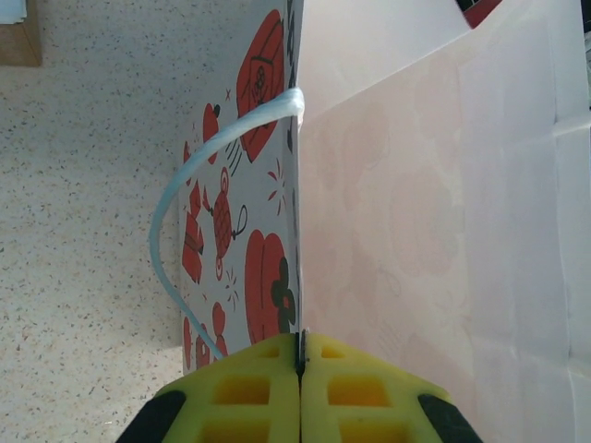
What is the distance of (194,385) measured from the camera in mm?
65

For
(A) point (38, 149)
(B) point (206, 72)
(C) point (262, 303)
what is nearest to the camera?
(C) point (262, 303)

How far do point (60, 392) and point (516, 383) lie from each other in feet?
1.105

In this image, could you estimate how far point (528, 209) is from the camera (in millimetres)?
170

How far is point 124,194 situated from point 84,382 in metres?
0.171

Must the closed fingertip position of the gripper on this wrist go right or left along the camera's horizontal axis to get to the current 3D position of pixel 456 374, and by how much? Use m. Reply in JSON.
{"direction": "right", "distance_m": 0.081}

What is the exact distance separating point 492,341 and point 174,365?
278 millimetres

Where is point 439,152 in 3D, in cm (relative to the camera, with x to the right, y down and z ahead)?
(8.1, -3.9, 20.3)

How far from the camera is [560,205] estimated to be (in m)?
0.160

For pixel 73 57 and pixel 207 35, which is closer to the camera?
pixel 73 57

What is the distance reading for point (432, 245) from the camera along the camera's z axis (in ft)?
0.661

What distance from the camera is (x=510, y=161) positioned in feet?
0.581

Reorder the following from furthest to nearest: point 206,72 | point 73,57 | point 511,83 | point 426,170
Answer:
point 206,72 → point 73,57 → point 426,170 → point 511,83

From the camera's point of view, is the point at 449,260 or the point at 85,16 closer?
the point at 449,260

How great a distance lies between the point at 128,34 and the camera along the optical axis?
14.65 inches

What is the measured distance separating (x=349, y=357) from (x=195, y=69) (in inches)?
15.55

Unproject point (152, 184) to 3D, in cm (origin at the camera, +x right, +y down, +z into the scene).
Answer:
(-14.2, -3.7, 35.7)

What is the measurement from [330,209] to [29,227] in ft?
0.880

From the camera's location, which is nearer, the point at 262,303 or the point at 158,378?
the point at 262,303

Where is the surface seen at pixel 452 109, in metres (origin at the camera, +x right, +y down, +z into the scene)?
(0.086, -0.061, 0.197)

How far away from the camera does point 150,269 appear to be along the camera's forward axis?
0.344 m

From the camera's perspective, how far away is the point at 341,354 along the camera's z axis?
0.077 metres

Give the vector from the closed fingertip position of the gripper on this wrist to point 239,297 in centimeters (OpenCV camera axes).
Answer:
(-1.7, -1.3, 0.7)

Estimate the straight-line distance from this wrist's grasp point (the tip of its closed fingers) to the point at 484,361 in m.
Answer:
0.130

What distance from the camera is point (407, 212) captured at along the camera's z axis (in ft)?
0.685

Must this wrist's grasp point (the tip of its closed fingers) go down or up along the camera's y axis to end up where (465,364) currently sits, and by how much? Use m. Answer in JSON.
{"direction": "down", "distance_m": 0.039}

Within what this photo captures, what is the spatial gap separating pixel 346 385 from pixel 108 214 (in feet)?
1.075
